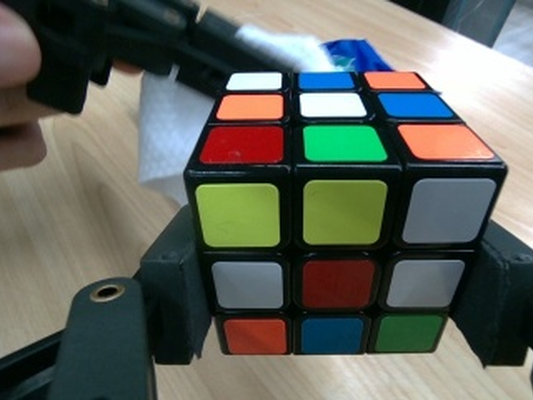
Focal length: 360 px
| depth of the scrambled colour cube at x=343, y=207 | 7 centimeters |
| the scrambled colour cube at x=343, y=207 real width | 6 centimeters |
